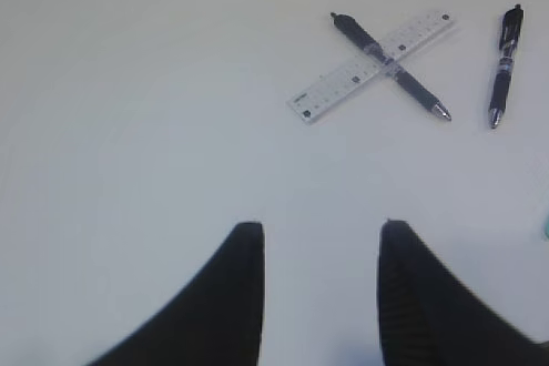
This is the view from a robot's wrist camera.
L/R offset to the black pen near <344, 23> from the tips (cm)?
I'd say 2.4cm right.

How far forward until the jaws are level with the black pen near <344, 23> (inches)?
Around 14.7in to go.

